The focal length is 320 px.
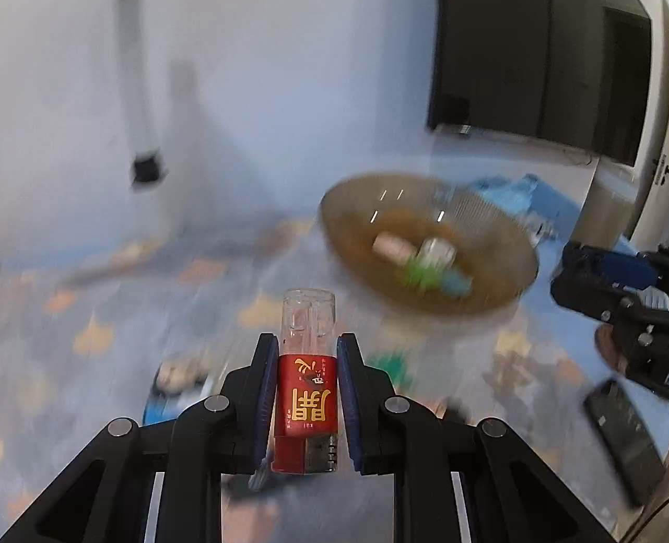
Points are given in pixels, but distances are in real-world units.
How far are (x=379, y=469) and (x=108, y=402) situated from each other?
0.853 ft

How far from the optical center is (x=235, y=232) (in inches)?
14.44

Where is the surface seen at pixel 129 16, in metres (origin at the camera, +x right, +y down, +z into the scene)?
(-0.226, -0.292, 0.220)

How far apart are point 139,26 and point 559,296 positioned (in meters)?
0.457

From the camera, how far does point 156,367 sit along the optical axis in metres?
0.250

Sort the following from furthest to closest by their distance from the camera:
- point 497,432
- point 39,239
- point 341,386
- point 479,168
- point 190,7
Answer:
point 479,168
point 39,239
point 190,7
point 341,386
point 497,432

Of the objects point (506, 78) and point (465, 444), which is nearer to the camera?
point (465, 444)

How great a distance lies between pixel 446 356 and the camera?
0.292 meters

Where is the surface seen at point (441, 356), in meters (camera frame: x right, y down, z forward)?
(0.104, 0.082, 0.292)

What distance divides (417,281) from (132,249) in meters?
0.328

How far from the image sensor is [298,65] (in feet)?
1.128

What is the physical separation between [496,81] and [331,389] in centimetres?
43.9

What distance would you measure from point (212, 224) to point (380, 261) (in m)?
0.242

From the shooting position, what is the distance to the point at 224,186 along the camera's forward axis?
409 millimetres

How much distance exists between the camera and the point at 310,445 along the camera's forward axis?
0.102 metres

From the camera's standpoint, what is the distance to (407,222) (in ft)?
1.472

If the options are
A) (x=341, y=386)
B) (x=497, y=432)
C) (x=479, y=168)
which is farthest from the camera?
(x=479, y=168)

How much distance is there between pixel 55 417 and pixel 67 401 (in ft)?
0.072

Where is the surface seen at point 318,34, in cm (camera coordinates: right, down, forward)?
(-1.3, -29.9, 32.5)

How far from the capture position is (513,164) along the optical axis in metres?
0.593

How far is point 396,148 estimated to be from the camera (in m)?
0.474

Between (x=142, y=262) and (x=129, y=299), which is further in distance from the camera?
(x=142, y=262)
